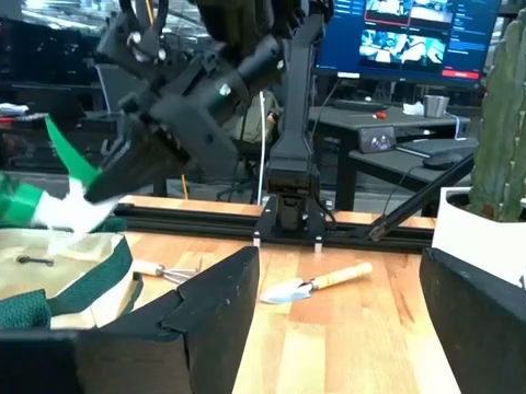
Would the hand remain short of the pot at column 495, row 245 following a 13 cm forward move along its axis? yep
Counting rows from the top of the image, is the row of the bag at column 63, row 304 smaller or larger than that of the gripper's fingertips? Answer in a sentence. The row number is larger for the bag at column 63, row 304.
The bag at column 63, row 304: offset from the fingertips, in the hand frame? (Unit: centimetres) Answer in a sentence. The bag at column 63, row 304 is 16.5 cm left, 8.4 cm down and 9.0 cm forward.
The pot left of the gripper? nope
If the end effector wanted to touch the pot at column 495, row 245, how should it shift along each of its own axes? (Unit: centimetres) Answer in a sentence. In the gripper's own frame, the offset from the fingertips to the pot at column 495, row 245 is 22.5 cm right, 14.7 cm down and 29.7 cm forward.
